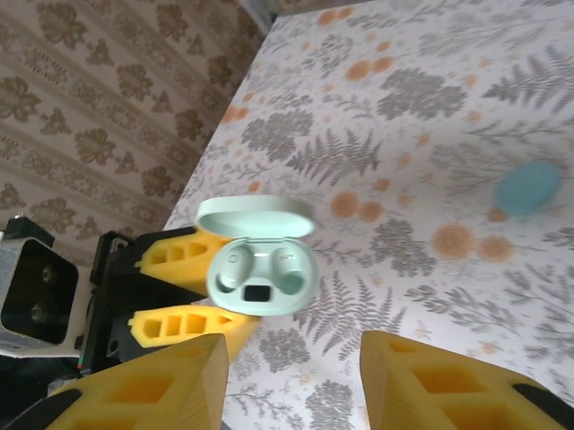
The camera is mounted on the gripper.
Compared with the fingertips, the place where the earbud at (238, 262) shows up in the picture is higher.
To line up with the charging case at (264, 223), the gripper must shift left.
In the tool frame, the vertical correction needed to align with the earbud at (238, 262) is 1.1 inches down.
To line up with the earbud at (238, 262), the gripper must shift left.
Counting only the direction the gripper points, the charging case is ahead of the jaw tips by 3.4 inches.
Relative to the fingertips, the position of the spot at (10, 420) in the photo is lower.
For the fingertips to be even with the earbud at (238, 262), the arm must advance 3.4 inches.
